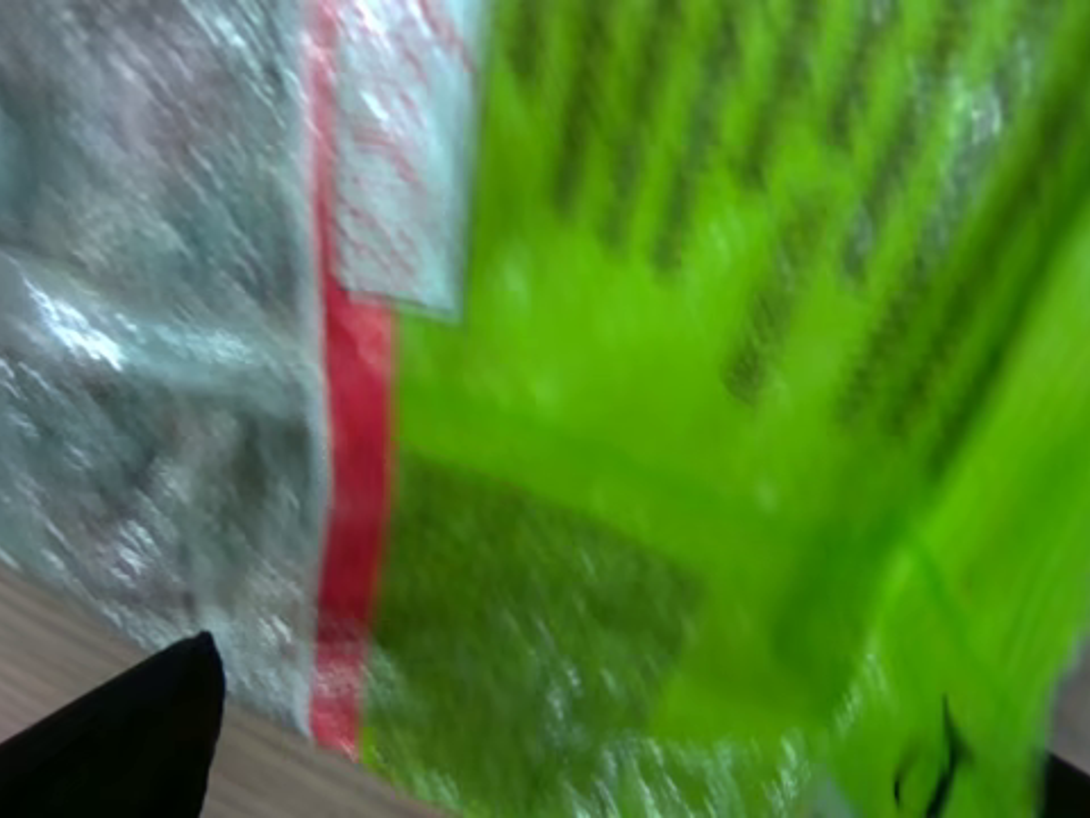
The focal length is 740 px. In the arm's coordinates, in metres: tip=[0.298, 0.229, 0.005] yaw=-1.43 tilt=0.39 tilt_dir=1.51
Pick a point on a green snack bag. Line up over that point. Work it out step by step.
Green snack bag: pixel (866, 285)
Spot straight below the gripper: (568, 609)
Gap right in the image ~ 0.032 m
Gap up in the image ~ 0.051 m
Image right, in the arm's axes = (cos(yaw), sin(yaw)) = (cos(-1.43), sin(-1.43)) = (0.140, -0.990)
Image up, in the arm's axes = (-sin(yaw), cos(yaw)) = (0.990, 0.140)
Move = gap right * image right + gap up * image up = 0.032 * (0.140, -0.990) + 0.051 * (0.990, 0.140) = (0.055, -0.025) m
Target = tip + move = (0.298, 0.229) + (0.055, -0.025) = (0.353, 0.204) m
Length of the move = sqrt(0.055**2 + (-0.025)**2) = 0.060 m
Already lined up (within 0.02 m)? 0.060 >= 0.02, so no
